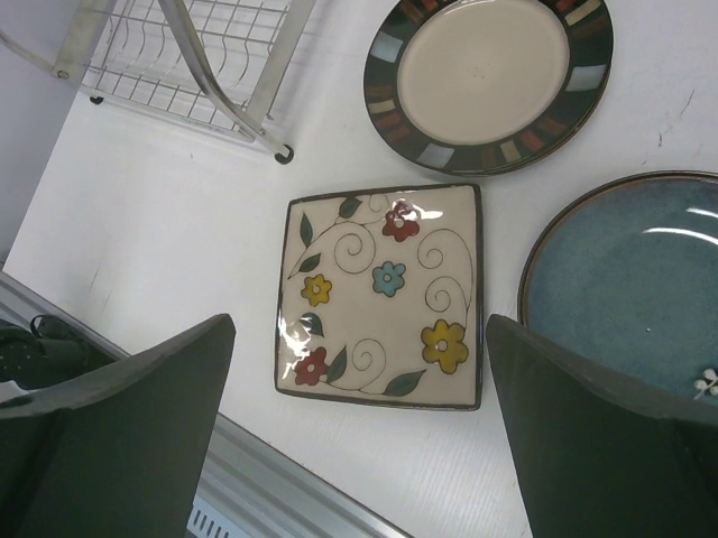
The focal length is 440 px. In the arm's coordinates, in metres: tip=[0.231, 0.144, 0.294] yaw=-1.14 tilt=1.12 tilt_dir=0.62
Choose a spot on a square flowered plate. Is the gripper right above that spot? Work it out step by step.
Square flowered plate: at (383, 286)
Where the gripper would land: (466, 351)
Gap right in the image ≈ -0.081 m
Gap up in the image ≈ 0.066 m
Image right, in the arm's axes = (cos(yaw), sin(yaw)) = (cos(-1.14), sin(-1.14)) = (0.418, -0.909)
Image up, in the arm's axes = (-sin(yaw), cos(yaw)) = (0.909, 0.418)
Move = gap right × image right + gap up × image up = -0.081 × (0.418, -0.909) + 0.066 × (0.909, 0.418) = (0.026, 0.101) m
Target = tip + move = (0.231, 0.144) + (0.026, 0.101) = (0.257, 0.245) m
Length of the move = √(0.026² + 0.101²) = 0.104 m
Lined up (within 0.02 m)? 0.104 ≥ 0.02, so no
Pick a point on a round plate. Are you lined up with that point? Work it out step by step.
Round plate: at (479, 86)
Where the gripper would land: (466, 351)
Gap right in the image ≈ 0.028 m
Gap up in the image ≈ 0.247 m
Image right, in the arm's axes = (cos(yaw), sin(yaw)) = (cos(-1.14), sin(-1.14)) = (0.418, -0.909)
Image up, in the arm's axes = (-sin(yaw), cos(yaw)) = (0.909, 0.418)
Move = gap right × image right + gap up × image up = 0.028 × (0.418, -0.909) + 0.247 × (0.909, 0.418) = (0.236, 0.078) m
Target = tip + move = (0.231, 0.144) + (0.236, 0.078) = (0.467, 0.222) m
Length of the move = √(0.236² + 0.078²) = 0.249 m
Lined up (within 0.02 m)? 0.249 ≥ 0.02, so no
